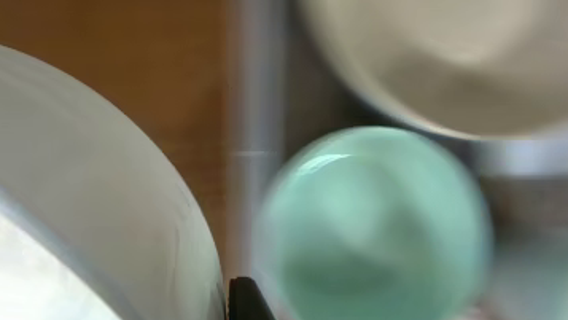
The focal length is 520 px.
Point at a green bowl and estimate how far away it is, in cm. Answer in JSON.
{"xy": [376, 225], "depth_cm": 33.0}
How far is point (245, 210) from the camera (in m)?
0.33
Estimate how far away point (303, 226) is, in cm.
32.7
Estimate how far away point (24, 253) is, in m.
0.12
